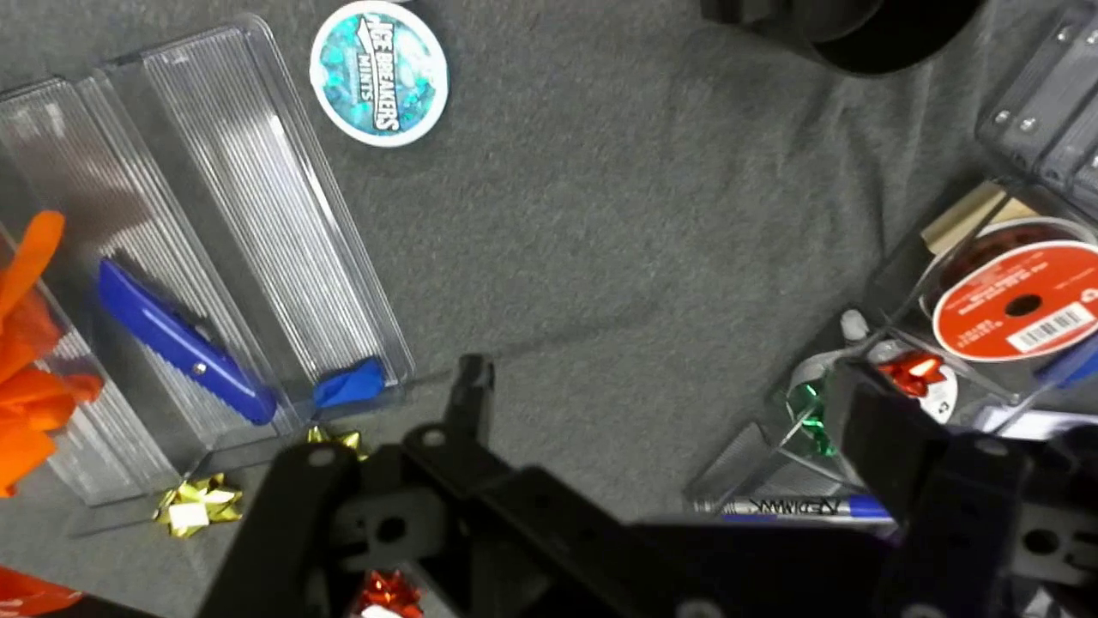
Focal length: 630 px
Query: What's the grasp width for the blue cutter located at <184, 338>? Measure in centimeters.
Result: Close to 2.8cm.
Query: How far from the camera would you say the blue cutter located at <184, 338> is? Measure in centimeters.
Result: Somewhere near 43.0cm.
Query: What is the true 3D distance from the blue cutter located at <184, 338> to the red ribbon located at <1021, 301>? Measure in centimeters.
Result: I get 54.4cm.
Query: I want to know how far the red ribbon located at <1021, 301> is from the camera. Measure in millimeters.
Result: About 392mm.
